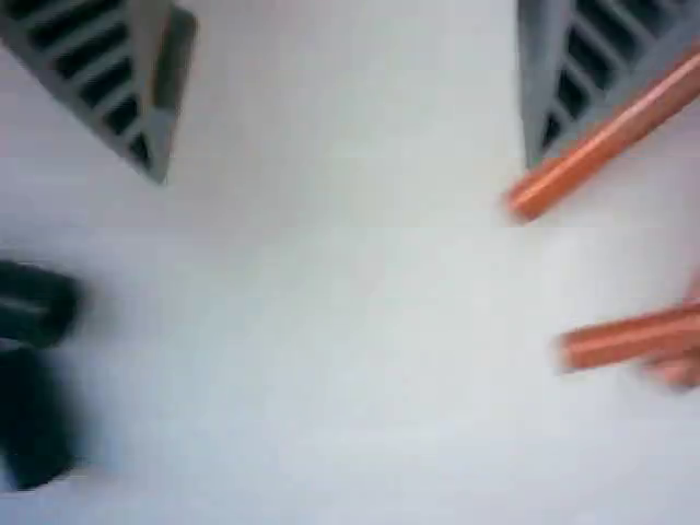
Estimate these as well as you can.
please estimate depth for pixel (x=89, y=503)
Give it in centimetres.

approx. 19.7 cm

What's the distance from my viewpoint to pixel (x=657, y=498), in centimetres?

approx. 23.3 cm

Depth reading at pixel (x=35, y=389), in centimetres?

approx. 20.6 cm

